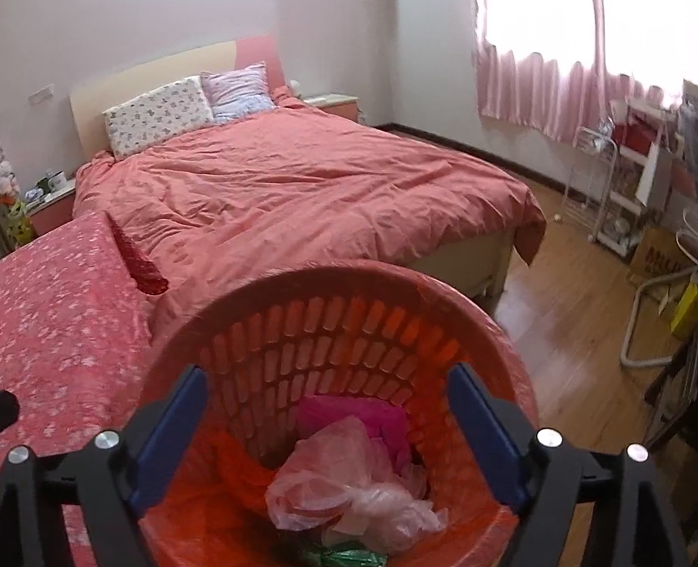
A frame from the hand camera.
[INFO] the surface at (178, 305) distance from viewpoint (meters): 0.62
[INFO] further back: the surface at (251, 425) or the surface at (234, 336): surface at (251, 425)
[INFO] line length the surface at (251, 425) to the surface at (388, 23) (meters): 3.26
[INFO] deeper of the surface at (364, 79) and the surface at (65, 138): surface at (364, 79)
